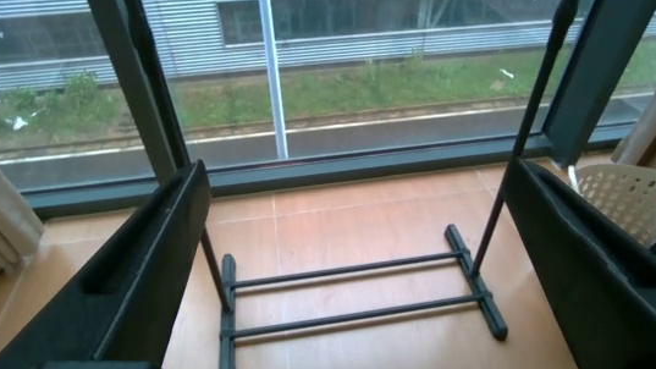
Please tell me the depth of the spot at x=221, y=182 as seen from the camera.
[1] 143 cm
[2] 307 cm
1

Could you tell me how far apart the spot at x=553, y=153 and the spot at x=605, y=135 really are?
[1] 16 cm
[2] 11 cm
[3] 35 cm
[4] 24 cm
4

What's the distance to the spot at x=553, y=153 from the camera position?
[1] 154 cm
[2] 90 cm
1

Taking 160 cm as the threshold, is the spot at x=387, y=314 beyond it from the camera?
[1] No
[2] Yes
1

